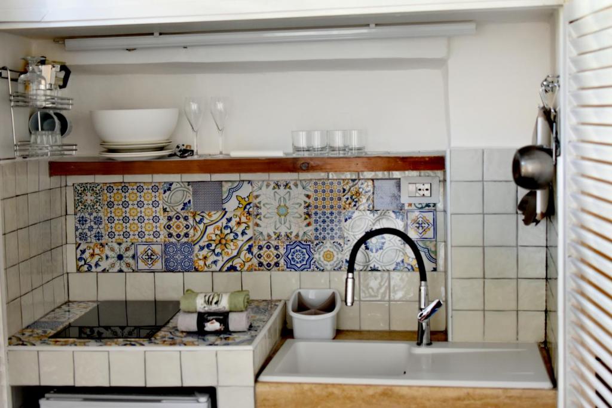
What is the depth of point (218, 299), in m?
2.69
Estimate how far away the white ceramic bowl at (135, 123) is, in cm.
283.2
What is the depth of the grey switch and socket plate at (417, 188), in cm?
295.9
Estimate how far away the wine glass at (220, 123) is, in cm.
289.6
